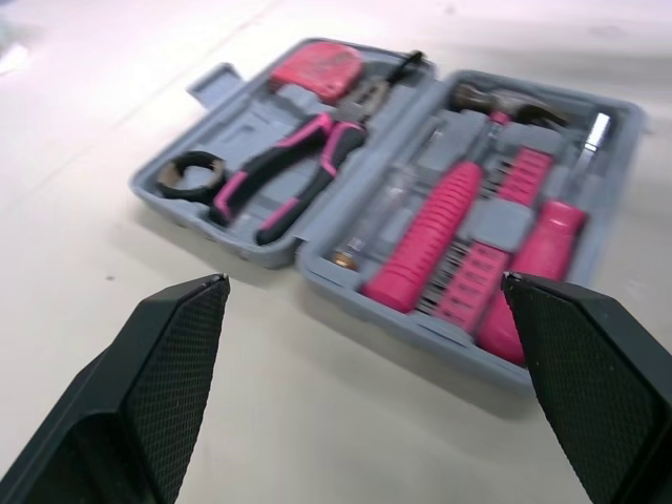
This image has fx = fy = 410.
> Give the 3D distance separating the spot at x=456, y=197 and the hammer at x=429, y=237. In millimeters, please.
30 mm.
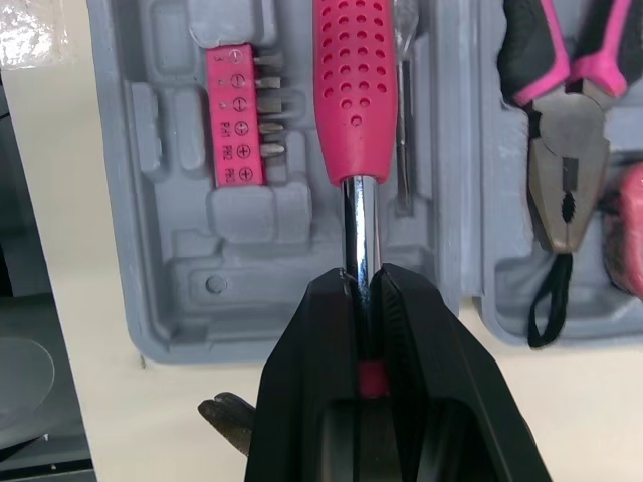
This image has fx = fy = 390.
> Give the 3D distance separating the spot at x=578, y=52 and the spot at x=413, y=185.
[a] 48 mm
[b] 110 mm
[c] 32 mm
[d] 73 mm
d
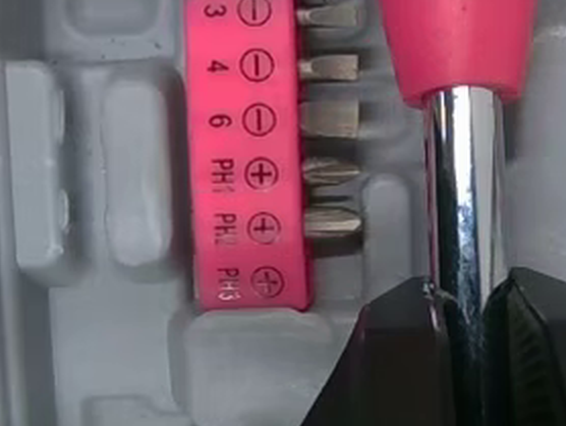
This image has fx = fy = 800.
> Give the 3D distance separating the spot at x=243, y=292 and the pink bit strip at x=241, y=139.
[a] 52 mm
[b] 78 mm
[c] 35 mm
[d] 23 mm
d
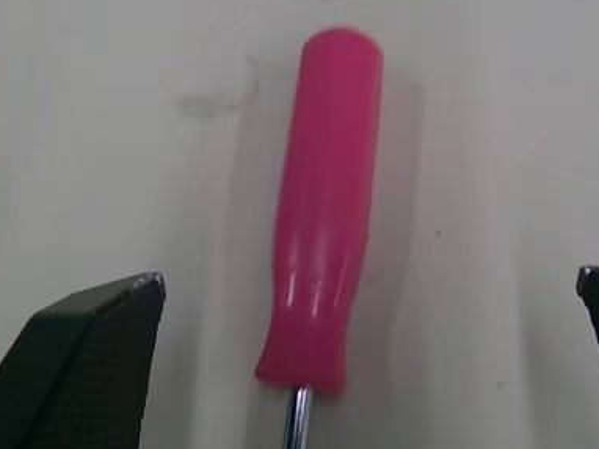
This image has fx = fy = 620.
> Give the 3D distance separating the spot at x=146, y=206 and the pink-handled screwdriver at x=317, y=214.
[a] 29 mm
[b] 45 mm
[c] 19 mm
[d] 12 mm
b
